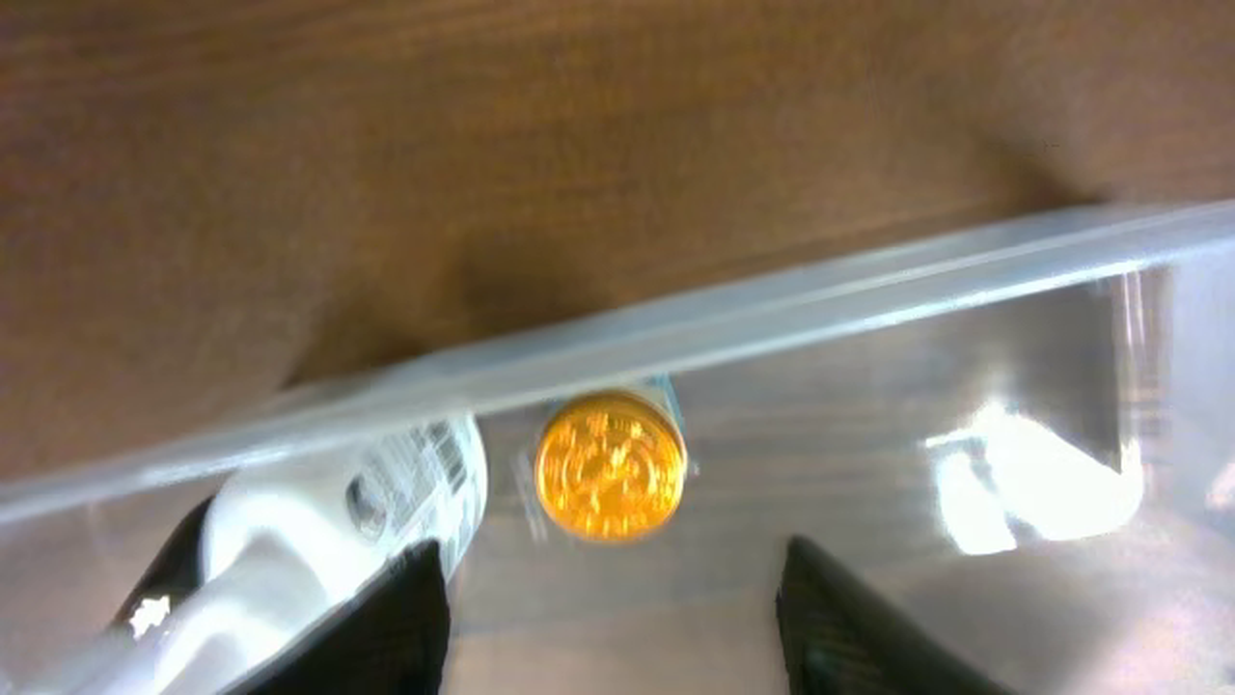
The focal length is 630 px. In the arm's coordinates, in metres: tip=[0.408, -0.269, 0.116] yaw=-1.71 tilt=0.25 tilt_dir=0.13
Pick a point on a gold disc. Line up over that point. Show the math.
Gold disc: at (610, 452)
Going straight down, the gripper lands at: (634, 422)
Offset right in the picture ≈ -0.006 m
Offset up in the picture ≈ -0.008 m
Picture right, in the arm's axes = (cos(yaw), sin(yaw)) = (cos(-1.71), sin(-1.71)) = (-0.139, -0.990)
Picture up, in the arm's axes = (-sin(yaw), cos(yaw)) = (0.990, -0.139)
Move = offset right · picture right + offset up · picture up = -0.006 · (-0.139, -0.990) + (-0.008) · (0.990, -0.139) = (-0.007, 0.007) m
New position = tip + move = (0.408, -0.269) + (-0.007, 0.007) = (0.401, -0.262) m
Length of the move = √((-0.007)² + 0.007²) = 0.010 m
Lined up to begin with (within 0.02 m)? 0.010 < 0.02, so yes
